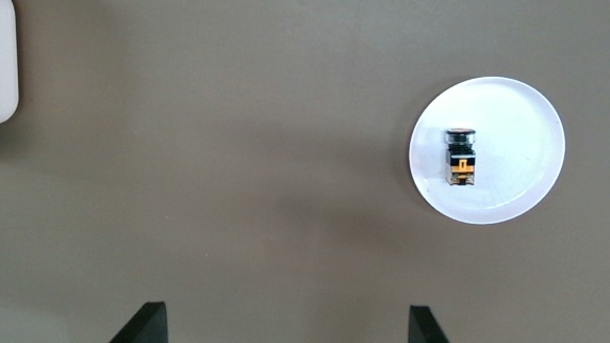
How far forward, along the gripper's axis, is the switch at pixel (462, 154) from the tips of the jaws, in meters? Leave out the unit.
0.329
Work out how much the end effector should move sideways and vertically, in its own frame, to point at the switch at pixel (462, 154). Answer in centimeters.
18.4 right, then 3.5 up
